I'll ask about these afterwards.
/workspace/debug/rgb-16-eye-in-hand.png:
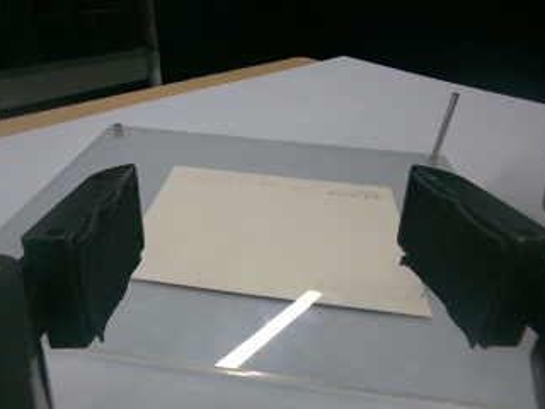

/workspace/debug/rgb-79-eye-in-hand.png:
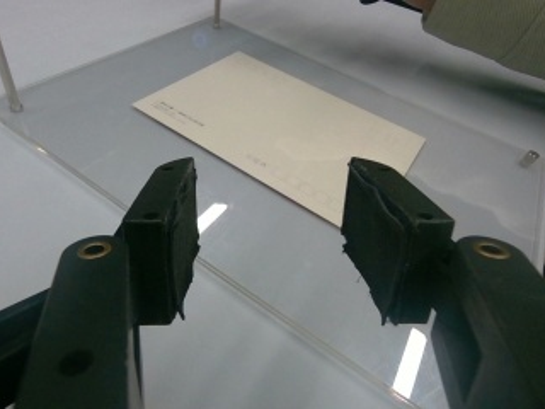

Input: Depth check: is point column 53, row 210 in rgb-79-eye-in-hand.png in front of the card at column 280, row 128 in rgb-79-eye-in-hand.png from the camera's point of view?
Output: yes
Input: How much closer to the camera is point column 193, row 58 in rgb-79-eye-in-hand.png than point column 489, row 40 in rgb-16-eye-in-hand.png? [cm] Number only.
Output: 49.5
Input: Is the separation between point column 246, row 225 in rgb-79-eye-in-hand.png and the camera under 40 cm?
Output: yes
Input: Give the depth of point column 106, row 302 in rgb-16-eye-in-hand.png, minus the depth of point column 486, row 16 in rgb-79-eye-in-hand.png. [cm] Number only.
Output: -24.3
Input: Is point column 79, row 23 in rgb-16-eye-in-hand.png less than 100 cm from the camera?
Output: no
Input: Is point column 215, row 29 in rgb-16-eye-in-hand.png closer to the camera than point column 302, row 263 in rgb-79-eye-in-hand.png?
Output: no
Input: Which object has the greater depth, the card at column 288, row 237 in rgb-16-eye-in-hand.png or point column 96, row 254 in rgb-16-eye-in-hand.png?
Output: card at column 288, row 237 in rgb-16-eye-in-hand.png
